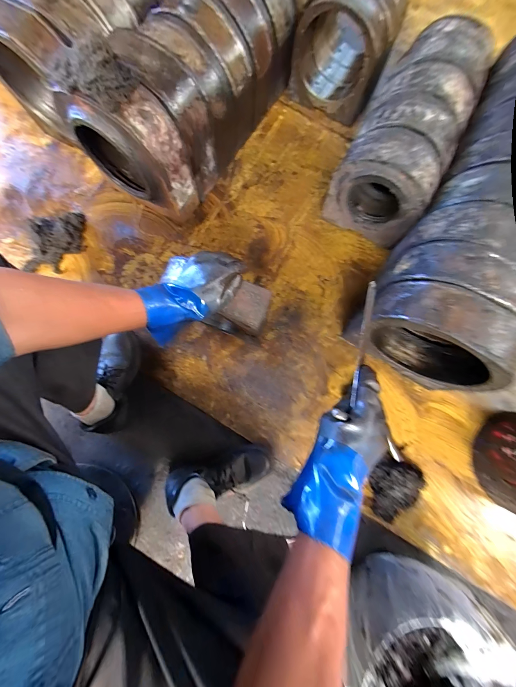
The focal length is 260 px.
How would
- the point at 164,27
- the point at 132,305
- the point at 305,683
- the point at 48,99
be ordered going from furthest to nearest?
the point at 48,99, the point at 164,27, the point at 132,305, the point at 305,683

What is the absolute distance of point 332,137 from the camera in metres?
0.887

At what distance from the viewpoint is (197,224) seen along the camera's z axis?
0.818 metres

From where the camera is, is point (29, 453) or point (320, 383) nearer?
point (29, 453)

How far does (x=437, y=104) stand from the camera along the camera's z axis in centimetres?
59.3

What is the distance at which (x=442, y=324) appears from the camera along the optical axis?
0.461 m

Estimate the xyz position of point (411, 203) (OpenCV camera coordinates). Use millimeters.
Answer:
(364, -334, 617)

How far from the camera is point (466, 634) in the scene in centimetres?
49.3

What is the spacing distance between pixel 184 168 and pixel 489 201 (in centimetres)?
67.9

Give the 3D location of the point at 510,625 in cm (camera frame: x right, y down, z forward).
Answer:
(63.3, 71.0, 66.5)

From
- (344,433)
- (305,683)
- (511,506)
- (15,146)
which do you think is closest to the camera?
(305,683)

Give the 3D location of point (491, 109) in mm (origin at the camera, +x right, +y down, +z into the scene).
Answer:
(562, -563, 621)

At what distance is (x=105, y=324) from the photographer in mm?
361

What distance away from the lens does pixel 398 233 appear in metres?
0.719

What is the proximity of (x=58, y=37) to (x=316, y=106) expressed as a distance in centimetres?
72.3

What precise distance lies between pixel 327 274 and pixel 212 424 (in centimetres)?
55.6

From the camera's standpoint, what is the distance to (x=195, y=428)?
734 millimetres

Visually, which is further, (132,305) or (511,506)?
(511,506)

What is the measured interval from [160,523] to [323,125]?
1.326 metres

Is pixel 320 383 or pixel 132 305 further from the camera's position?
pixel 320 383

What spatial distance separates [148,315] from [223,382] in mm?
357

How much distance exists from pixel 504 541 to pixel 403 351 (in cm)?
54.7

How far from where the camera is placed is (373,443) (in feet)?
1.141
